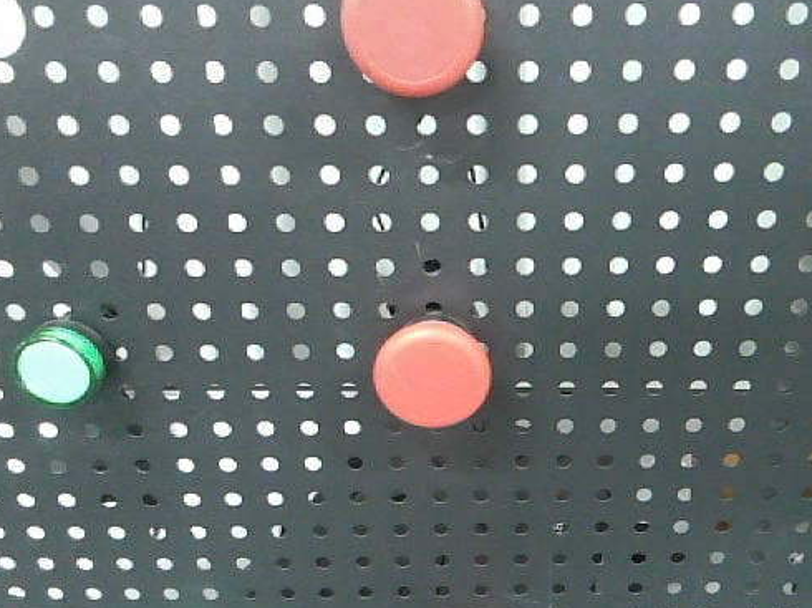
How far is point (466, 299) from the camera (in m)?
0.28
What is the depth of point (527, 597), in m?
0.34
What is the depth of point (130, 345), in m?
0.29
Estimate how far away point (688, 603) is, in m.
0.34
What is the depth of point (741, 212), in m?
0.27
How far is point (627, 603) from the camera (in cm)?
34.1
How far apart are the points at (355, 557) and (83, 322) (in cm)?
13.4
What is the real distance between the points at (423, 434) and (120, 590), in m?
0.15
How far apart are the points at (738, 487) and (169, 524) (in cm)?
22.3
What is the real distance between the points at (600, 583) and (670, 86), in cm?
19.7
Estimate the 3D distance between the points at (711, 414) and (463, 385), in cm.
9.6
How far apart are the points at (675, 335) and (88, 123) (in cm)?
20.3
